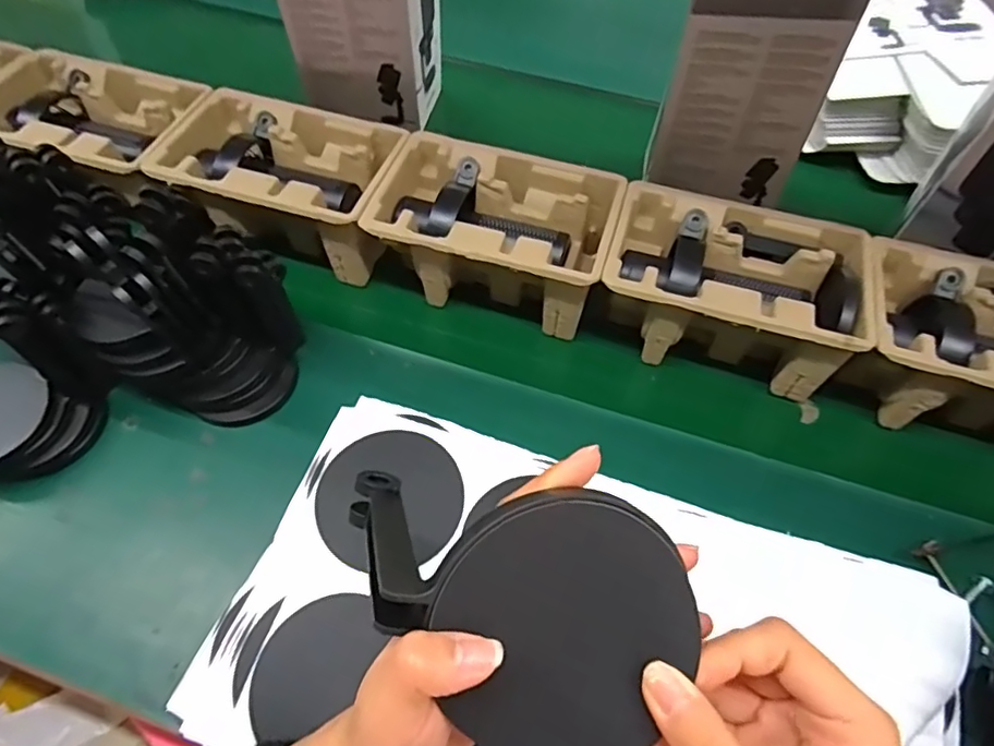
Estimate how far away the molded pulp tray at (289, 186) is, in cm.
64.3
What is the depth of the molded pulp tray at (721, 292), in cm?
57.5
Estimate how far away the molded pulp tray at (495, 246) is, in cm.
61.7
